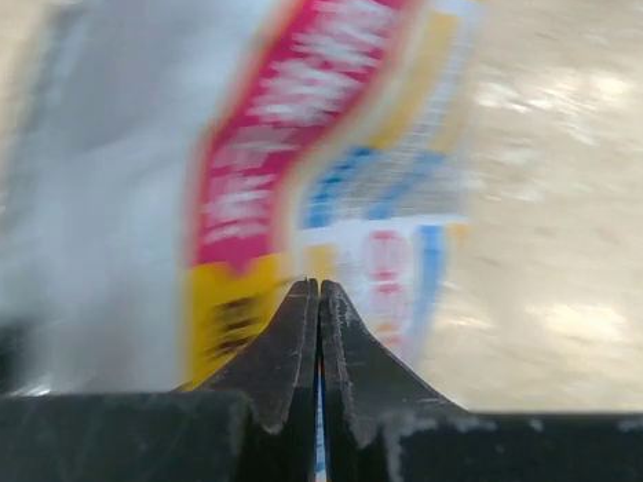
What depth would a depth sensor at the camera report for the point at [562, 358]? Answer in cm. Digits only.
37.3
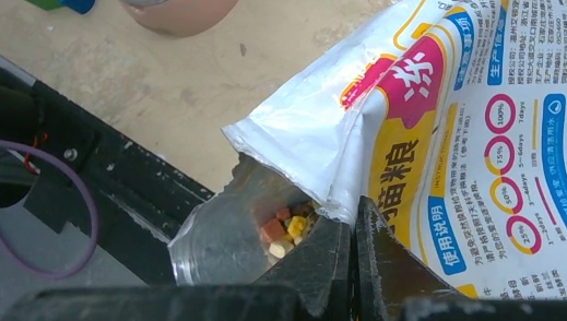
What depth would a depth sensor at the camera report for the point at [325, 39]? Answer in cm. Digits only.
46.2
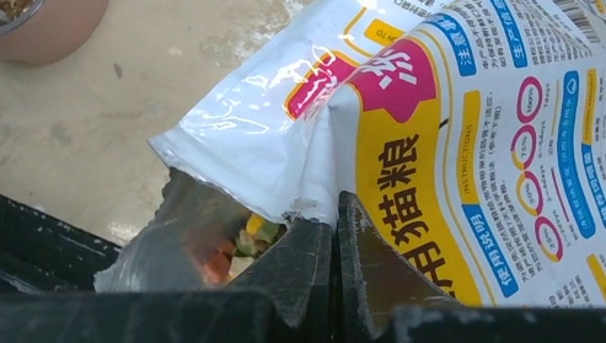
What depth would a depth sensor at the camera report for the point at [98, 230]? Answer in cm. Digits only.
47.8
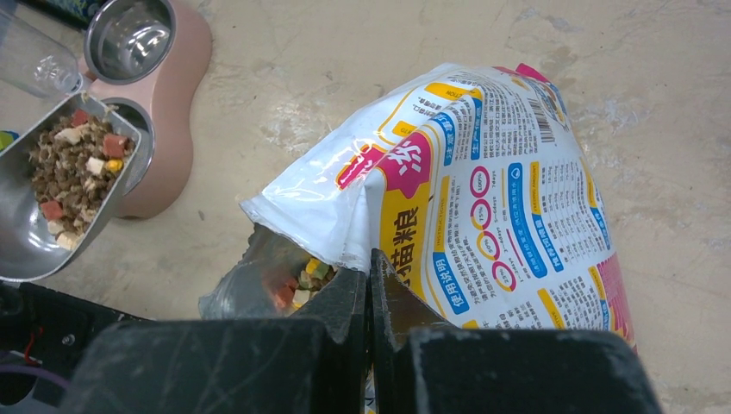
What depth would a depth sensor at the camera report for the point at [527, 355]? Answer in cm. Digits only.
3.2
